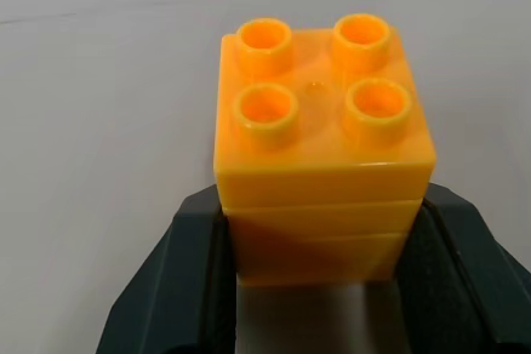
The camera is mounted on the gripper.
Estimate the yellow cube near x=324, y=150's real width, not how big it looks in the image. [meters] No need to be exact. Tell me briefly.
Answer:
For the yellow cube near x=324, y=150, the width is 0.03 meters.
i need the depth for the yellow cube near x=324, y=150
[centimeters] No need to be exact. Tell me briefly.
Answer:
The estimated depth of the yellow cube near x=324, y=150 from the camera is 7 centimeters.
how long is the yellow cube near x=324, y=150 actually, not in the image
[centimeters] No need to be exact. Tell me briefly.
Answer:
The length of the yellow cube near x=324, y=150 is about 5 centimeters.
